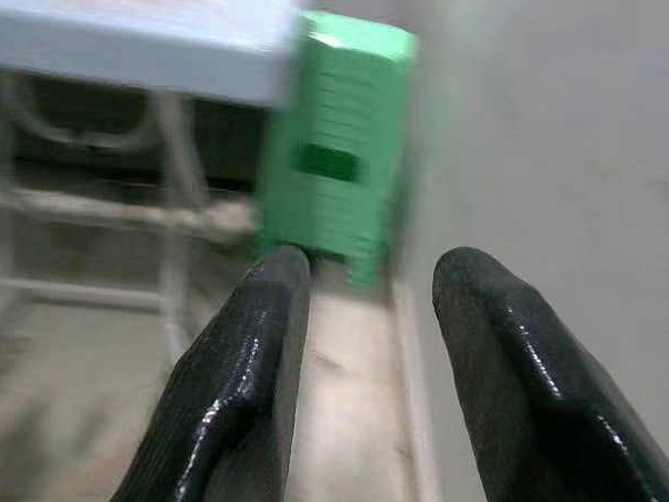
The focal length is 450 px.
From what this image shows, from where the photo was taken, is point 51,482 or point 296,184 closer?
point 51,482

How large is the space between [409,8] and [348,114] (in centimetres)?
28.5

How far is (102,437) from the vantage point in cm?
83.4

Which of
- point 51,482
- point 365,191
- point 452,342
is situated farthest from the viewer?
point 365,191

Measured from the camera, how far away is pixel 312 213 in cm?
107.2

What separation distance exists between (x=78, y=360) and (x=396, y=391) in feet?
2.19

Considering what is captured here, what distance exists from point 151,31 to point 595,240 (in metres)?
0.38

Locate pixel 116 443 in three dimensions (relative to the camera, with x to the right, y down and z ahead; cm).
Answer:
(-40.5, 35.7, 82.8)

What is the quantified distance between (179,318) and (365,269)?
0.47 metres

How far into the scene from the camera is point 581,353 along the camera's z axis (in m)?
0.06

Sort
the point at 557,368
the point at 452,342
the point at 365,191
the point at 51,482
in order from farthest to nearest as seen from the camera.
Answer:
the point at 365,191 > the point at 51,482 > the point at 452,342 > the point at 557,368

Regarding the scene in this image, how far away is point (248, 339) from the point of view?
64mm

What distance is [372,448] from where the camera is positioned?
86.7cm

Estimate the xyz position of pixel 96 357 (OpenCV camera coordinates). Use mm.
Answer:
(-500, 222, 934)

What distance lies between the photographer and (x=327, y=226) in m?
1.09

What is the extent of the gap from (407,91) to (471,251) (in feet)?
2.94

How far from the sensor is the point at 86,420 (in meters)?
0.85

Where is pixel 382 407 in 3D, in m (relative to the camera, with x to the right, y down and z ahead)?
(0.099, 0.322, 0.925)

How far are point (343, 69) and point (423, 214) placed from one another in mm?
333

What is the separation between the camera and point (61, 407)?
0.86 meters

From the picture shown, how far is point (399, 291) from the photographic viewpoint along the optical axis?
0.95m

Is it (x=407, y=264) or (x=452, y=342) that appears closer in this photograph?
(x=452, y=342)
